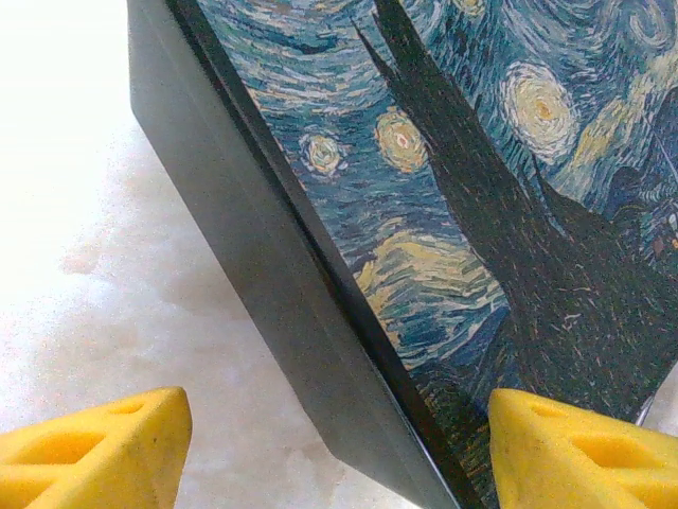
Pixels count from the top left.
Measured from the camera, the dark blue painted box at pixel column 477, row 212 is 9.9 centimetres away.
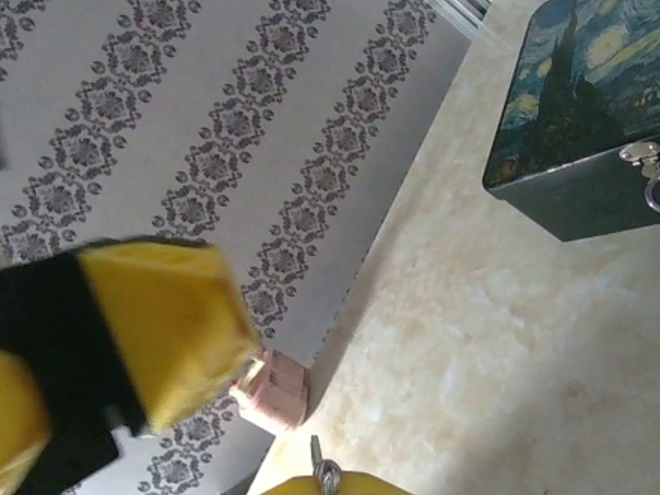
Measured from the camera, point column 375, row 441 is 53.5 centimetres away.
